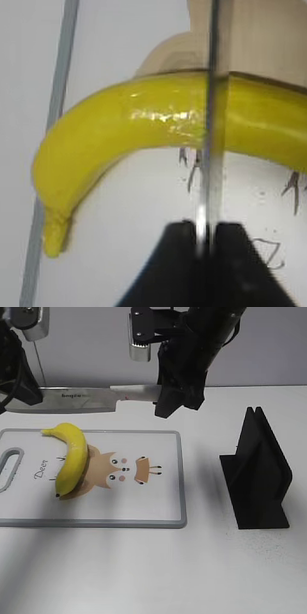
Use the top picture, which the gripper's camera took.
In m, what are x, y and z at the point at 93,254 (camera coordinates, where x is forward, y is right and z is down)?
(0.308, -0.030, 0.051)

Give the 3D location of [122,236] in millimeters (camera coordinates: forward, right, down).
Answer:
(302, -15, 41)

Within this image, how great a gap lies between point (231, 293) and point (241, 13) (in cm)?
20.0

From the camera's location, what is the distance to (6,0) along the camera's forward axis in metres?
0.314

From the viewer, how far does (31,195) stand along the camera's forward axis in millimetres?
320

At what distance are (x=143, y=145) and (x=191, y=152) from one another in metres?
0.033

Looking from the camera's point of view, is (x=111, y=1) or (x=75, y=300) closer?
(x=111, y=1)

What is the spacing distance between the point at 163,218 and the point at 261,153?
0.069 metres

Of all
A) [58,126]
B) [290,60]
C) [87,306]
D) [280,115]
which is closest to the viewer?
[280,115]

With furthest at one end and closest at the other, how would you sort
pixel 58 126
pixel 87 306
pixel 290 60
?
pixel 87 306
pixel 58 126
pixel 290 60

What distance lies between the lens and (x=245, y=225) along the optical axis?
11.03 inches

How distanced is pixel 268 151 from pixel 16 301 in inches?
6.54

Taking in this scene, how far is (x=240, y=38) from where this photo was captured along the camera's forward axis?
27.0 centimetres

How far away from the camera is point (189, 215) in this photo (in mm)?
289

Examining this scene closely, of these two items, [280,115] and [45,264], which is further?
[45,264]

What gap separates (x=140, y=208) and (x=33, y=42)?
0.339 ft

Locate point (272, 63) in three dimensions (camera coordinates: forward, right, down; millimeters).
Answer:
(267, 55, -41)

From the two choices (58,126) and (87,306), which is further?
(87,306)

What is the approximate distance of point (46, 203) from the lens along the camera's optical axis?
11.29 inches

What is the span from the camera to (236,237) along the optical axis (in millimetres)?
110

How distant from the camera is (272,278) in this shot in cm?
9.5

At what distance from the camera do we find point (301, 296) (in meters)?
0.275
